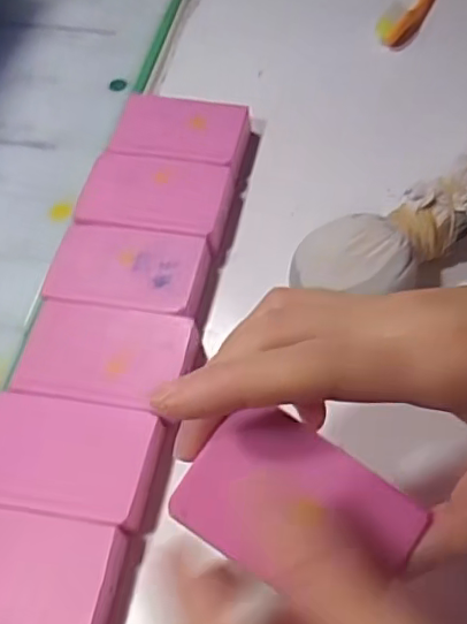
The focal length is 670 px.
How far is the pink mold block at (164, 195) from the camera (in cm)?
33.6
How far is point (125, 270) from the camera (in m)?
0.307
